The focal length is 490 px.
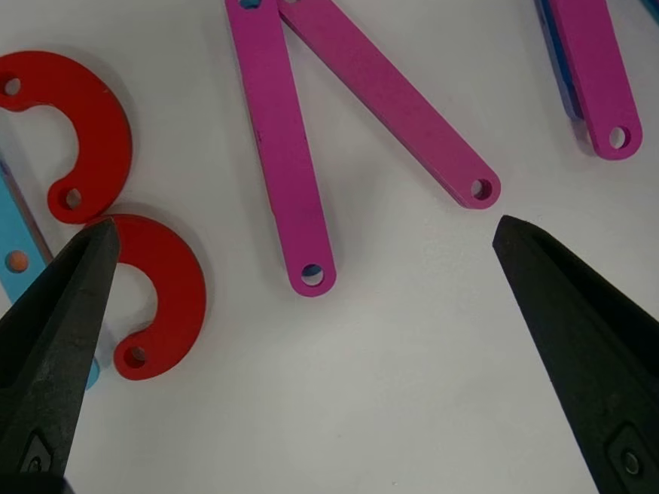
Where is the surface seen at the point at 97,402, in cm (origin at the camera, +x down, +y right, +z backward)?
(6.9, -10.3, -20.3)

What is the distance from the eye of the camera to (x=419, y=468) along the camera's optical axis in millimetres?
229

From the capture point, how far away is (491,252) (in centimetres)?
22.5

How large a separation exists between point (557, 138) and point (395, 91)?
3.02 inches

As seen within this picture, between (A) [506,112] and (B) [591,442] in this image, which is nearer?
(B) [591,442]

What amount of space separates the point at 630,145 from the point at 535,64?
52 millimetres

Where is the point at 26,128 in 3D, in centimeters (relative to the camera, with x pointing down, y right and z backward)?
(-4.9, -12.5, -18.8)

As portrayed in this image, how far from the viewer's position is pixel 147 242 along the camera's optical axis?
193mm

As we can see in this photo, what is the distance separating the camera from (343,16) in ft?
0.65

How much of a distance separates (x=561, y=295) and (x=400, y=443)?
0.15 m

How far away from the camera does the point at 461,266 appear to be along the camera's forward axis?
22.3 centimetres

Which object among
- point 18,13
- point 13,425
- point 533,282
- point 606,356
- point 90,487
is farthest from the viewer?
point 90,487

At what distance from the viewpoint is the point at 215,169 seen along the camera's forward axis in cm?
20.2

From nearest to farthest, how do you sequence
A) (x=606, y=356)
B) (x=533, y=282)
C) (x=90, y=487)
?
(x=606, y=356) < (x=533, y=282) < (x=90, y=487)

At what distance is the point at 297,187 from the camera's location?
20.0cm

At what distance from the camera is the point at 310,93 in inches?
8.09

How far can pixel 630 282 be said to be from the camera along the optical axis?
0.776 feet

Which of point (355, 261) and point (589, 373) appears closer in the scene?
point (589, 373)

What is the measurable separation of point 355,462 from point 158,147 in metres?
0.17

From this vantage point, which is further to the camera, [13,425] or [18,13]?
[18,13]

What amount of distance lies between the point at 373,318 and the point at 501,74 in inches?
4.67

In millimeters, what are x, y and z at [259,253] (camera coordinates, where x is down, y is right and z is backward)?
(3, -31, -208)

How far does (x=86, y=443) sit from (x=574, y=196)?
244 mm
